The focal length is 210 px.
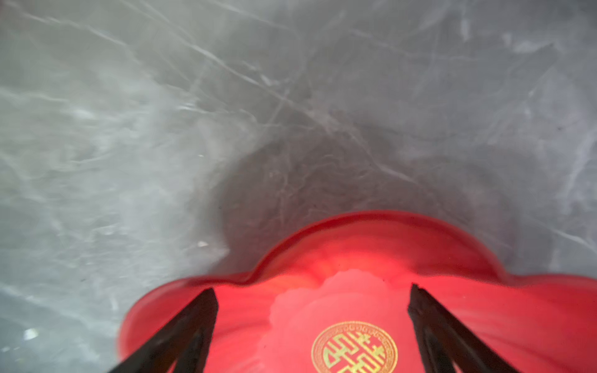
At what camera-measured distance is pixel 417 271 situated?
118mm

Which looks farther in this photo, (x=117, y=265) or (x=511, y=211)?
(x=117, y=265)

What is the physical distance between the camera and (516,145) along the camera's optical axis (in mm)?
103

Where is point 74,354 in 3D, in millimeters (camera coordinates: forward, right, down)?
(167, -190, 131)

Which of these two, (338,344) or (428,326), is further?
(338,344)

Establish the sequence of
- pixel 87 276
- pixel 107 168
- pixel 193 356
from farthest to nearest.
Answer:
1. pixel 87 276
2. pixel 107 168
3. pixel 193 356

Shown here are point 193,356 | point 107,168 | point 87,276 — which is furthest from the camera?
point 87,276

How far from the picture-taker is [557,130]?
100 millimetres

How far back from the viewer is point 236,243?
129 millimetres

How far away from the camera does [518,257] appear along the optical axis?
120 millimetres

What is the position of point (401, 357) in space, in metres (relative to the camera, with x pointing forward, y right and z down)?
(0.144, 0.062, 0.115)

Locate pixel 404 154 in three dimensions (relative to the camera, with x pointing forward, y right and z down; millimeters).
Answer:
(108, 48, -12)

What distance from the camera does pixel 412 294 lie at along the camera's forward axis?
0.092 meters

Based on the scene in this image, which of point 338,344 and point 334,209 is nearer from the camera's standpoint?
point 334,209

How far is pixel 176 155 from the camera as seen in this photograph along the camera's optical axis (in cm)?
11.5

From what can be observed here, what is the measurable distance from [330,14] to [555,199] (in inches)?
5.67

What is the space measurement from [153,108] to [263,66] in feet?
0.205

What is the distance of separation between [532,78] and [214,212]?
172 millimetres

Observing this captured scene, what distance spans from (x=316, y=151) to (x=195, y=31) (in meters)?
0.078

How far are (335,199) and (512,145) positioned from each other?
0.091 m

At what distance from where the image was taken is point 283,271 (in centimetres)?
12.8

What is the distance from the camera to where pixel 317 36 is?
0.095 metres

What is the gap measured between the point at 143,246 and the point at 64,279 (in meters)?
0.070
